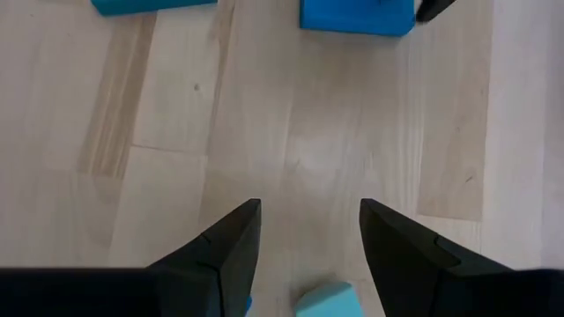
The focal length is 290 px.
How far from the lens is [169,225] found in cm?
17.2

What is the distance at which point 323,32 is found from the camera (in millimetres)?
196

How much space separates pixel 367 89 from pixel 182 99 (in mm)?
123

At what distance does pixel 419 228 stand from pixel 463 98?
169 millimetres

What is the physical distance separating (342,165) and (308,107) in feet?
0.14

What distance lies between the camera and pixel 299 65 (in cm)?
19.2

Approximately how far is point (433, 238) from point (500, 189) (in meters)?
0.17

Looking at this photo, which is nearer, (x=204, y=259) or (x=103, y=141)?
(x=204, y=259)

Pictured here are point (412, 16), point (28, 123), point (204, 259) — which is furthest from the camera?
point (412, 16)

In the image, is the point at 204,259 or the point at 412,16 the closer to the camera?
the point at 204,259

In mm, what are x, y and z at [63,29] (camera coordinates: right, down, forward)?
(-137, -81, 175)

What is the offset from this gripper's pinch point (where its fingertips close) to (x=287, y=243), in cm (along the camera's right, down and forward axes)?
(-0.9, 3.3, 7.0)

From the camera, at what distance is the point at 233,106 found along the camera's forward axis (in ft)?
0.60

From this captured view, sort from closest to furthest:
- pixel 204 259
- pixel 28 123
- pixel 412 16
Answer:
pixel 204 259 < pixel 28 123 < pixel 412 16

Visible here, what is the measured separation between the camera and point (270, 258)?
0.18 metres

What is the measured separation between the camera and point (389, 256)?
0.08 meters

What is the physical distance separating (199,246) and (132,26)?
0.567ft

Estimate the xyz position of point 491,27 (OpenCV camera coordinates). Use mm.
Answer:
(155, -100, 213)

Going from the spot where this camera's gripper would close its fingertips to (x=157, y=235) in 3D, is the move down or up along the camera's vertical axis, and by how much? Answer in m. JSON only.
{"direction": "down", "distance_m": 0.026}

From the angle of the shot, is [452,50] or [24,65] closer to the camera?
[24,65]

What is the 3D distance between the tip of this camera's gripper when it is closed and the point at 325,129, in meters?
0.09

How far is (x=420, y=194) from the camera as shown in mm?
193

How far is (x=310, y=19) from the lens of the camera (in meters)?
0.18

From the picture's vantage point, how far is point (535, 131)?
209 mm

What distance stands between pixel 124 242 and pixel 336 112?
15.4 cm

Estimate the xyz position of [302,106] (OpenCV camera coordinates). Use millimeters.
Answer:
(12, -36, 189)

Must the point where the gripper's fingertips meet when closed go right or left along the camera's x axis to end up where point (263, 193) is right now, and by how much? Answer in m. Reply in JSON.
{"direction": "left", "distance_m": 0.024}
